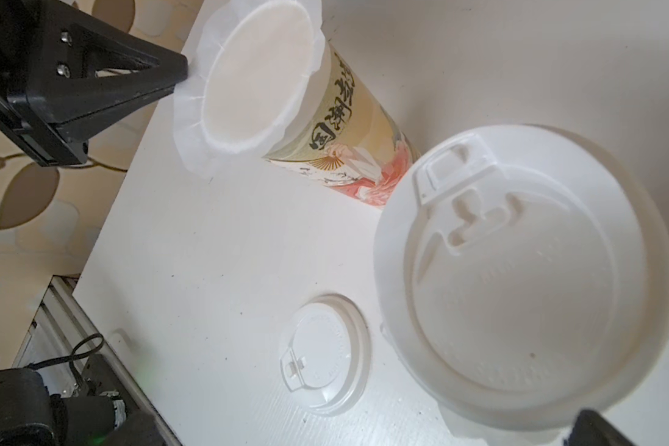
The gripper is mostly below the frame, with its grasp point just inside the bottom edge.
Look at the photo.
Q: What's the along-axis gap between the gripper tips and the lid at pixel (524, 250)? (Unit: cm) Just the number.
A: 4.1
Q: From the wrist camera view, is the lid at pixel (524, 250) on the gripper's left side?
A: No
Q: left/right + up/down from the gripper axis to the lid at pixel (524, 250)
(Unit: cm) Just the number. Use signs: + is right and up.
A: 4.9, 2.2
